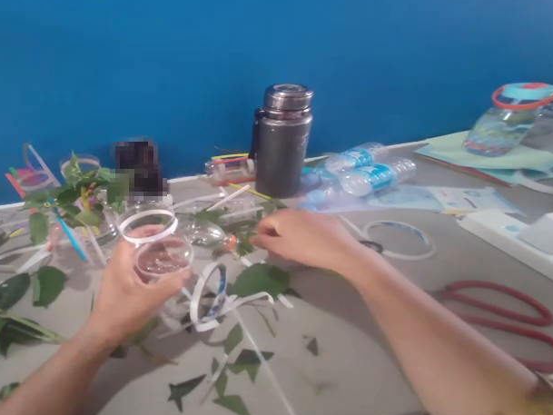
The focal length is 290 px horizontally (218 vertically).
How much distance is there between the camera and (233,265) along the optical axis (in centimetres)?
44.2

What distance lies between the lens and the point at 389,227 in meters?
0.546

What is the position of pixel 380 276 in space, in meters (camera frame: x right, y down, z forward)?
(0.088, 0.081, 0.324)

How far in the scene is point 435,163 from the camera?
0.732 metres

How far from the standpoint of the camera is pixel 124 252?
0.927 feet

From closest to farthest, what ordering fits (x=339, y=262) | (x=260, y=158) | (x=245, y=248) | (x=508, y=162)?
(x=339, y=262), (x=245, y=248), (x=260, y=158), (x=508, y=162)

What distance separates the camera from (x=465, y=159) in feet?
2.466

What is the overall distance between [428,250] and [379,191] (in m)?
0.175

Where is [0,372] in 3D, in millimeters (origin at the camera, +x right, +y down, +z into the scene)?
(-296, 243, 285)

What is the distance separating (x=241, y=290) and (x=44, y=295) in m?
0.269

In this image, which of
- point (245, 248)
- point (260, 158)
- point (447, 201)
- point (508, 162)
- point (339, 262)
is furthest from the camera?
point (508, 162)

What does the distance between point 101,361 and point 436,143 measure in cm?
85.3

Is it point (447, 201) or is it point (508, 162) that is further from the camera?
point (508, 162)

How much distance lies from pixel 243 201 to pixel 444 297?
0.928ft

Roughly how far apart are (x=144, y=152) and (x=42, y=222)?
0.265 m

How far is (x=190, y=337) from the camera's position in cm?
35.4

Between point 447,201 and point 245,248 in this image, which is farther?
point 447,201

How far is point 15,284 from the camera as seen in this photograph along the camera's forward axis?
0.358 meters

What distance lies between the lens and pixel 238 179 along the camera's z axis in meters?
0.620

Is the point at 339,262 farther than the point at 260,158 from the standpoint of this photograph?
No

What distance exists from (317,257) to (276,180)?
10.11 inches

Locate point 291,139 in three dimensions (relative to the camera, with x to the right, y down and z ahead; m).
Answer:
(0.026, -0.146, 0.475)

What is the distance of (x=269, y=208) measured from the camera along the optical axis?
554mm
